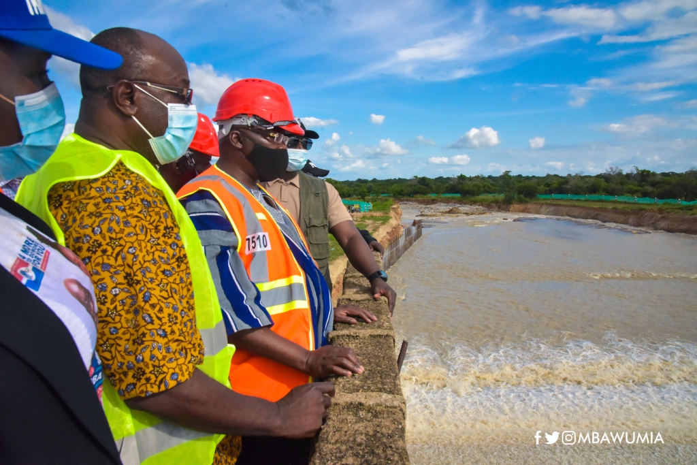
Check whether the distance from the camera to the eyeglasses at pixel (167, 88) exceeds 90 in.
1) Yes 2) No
2
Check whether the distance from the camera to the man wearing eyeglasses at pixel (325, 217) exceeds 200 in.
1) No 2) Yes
1
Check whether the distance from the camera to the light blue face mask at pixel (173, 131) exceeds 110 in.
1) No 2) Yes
1
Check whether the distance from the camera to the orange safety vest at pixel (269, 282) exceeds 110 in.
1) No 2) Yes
1
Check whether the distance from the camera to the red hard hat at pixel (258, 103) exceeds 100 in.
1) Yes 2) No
2
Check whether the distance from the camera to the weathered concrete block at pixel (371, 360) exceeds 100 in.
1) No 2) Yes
1
